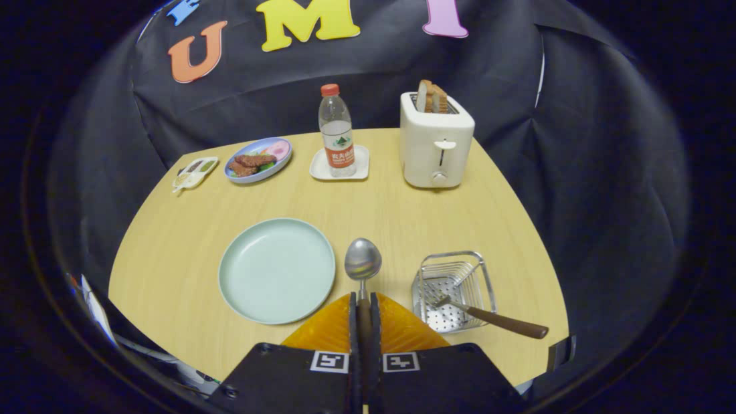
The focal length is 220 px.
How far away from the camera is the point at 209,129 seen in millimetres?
668

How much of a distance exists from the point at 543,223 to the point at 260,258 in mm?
959

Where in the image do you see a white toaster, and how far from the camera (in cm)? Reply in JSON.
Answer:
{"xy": [435, 139], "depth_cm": 33.2}

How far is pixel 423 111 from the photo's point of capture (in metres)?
0.37

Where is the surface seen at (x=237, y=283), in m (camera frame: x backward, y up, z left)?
(-0.291, -0.149, 0.218)

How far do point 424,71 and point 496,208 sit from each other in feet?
1.86

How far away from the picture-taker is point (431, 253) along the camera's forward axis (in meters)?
0.33

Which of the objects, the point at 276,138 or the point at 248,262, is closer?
the point at 248,262

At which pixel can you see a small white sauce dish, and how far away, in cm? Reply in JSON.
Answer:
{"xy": [195, 173], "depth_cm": 52.2}

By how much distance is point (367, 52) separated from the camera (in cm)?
52.6

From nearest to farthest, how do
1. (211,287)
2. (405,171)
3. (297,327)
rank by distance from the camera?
(297,327)
(211,287)
(405,171)

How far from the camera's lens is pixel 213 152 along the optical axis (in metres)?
0.65

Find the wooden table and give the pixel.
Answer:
(162, 258)

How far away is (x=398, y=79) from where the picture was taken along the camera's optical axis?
603 mm

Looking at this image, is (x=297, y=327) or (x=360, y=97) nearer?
(x=297, y=327)

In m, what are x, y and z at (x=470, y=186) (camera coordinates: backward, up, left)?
(-0.431, 0.051, -0.223)

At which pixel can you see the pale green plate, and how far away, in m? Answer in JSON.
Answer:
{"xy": [277, 270], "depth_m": 0.318}

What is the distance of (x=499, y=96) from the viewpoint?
0.59 metres

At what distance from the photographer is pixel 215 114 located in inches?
24.68

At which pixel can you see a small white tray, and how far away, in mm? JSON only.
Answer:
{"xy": [362, 165], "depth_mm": 500}

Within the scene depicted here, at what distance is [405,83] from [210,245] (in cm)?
78.0

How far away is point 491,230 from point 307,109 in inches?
28.21

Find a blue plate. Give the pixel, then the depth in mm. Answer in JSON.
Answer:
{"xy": [259, 160], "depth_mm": 511}
